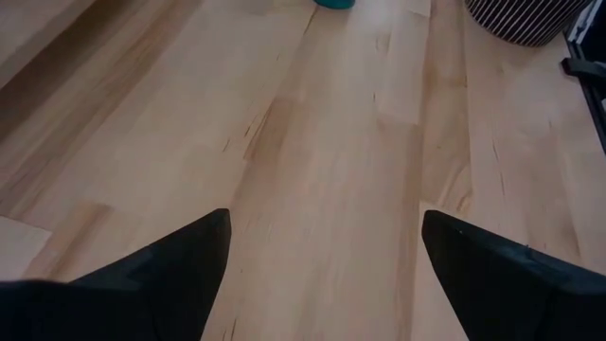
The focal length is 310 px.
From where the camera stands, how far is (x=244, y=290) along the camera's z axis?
0.635 ft

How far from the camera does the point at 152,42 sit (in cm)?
28.4

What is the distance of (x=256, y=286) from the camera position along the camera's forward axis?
0.644ft

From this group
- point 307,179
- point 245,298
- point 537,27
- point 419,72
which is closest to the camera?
point 245,298

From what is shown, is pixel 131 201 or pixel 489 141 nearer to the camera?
pixel 131 201

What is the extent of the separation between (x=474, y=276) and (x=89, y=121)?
0.873 feet

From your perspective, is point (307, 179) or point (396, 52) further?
point (396, 52)

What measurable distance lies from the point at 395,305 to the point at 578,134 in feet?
0.992

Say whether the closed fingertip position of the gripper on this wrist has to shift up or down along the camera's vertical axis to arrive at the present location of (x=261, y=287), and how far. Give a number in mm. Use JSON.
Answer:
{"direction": "down", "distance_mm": 54}

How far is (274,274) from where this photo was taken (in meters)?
0.202

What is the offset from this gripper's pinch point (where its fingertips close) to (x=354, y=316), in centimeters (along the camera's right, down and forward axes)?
(2.2, 7.4, 8.8)

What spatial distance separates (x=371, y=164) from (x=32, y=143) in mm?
254

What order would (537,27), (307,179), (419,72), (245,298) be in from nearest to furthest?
1. (245,298)
2. (307,179)
3. (419,72)
4. (537,27)

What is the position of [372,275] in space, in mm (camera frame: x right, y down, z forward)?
(47, 71, 214)

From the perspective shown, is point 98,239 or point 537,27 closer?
point 98,239

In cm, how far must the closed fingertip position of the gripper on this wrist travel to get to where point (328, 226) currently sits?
11.8

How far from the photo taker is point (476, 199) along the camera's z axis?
0.865 feet

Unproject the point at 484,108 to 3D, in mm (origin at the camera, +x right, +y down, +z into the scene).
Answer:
(192, -70, 326)

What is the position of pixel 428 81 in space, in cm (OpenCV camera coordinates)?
(13.3, -9.9, 33.1)

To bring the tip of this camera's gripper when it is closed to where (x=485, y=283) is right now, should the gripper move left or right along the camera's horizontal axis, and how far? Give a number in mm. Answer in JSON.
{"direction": "right", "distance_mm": 35}

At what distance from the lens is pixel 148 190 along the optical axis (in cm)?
21.4

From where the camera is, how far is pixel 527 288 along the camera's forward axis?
6.5 centimetres

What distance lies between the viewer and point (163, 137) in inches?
9.31

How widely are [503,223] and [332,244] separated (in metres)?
0.152

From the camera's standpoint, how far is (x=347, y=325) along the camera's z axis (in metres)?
0.195

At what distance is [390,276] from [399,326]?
1.26 inches

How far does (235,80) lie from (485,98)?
0.881 ft
